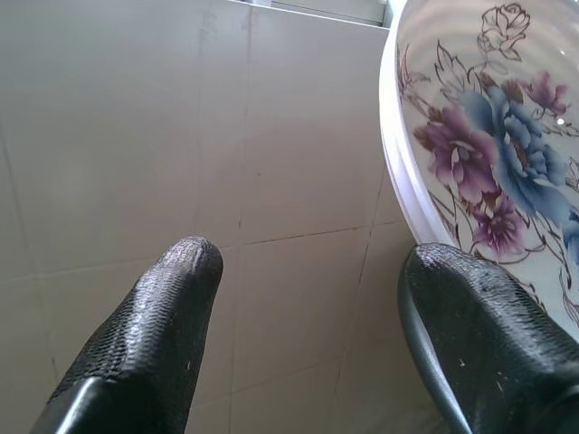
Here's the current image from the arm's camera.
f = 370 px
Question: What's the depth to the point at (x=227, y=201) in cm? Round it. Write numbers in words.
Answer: thirty-nine centimetres

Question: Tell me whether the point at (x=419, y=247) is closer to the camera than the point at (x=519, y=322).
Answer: no

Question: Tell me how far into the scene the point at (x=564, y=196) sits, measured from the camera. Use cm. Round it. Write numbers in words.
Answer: twenty centimetres

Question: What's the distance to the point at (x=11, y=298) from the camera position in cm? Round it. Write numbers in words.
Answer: thirty-three centimetres

